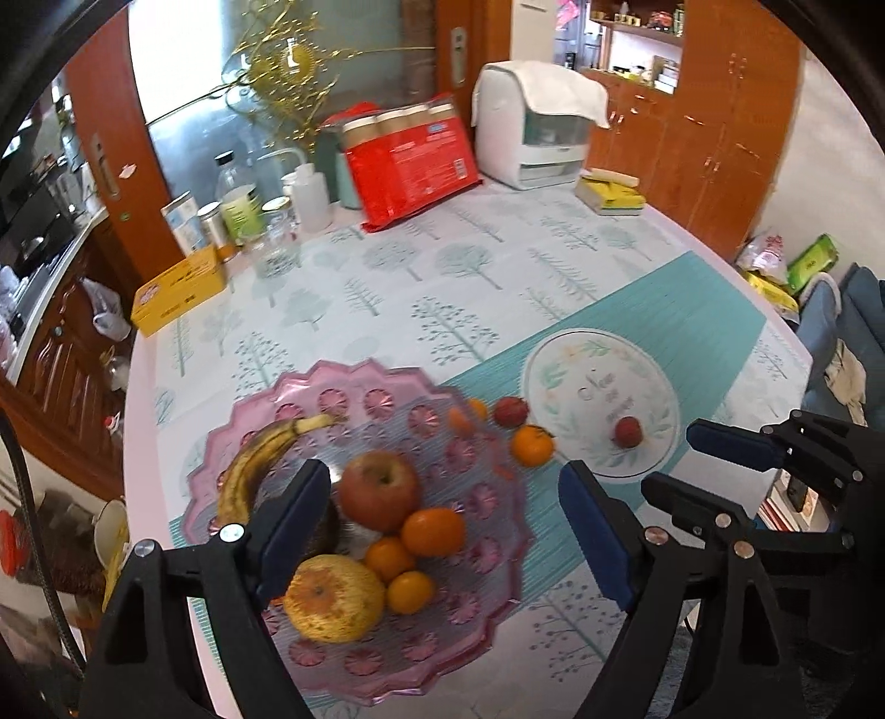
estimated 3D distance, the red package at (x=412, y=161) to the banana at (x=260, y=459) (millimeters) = 524
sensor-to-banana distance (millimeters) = 243
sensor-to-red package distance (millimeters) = 507
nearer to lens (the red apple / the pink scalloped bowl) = pink scalloped bowl
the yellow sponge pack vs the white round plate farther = yellow sponge pack
